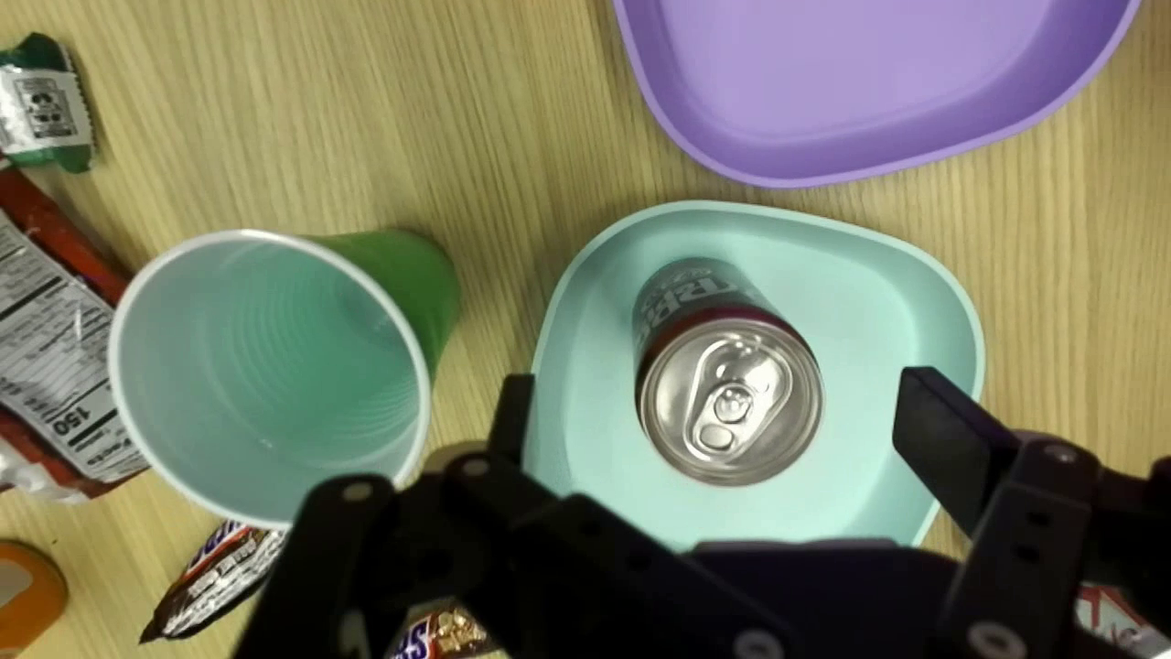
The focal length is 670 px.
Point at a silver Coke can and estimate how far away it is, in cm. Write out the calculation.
Pixel: (729, 394)
Opposite edges: (649, 438), (779, 315)
Apparent size = sqrt((779 - 649)^2 + (438 - 315)^2) = 179 px
Physical size ≈ 5.3 cm
Distance from the camera = focal length * physical size / apparent size = 670 * 5.3 / 179 = 19.8 cm
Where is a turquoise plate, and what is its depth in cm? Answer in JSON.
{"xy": [867, 296], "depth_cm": 29.6}
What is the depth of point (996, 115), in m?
0.256
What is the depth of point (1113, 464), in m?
0.318
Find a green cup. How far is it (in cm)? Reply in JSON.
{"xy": [282, 330], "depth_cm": 26.1}
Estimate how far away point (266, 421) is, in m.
0.235
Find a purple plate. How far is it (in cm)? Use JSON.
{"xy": [811, 92], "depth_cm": 27.3}
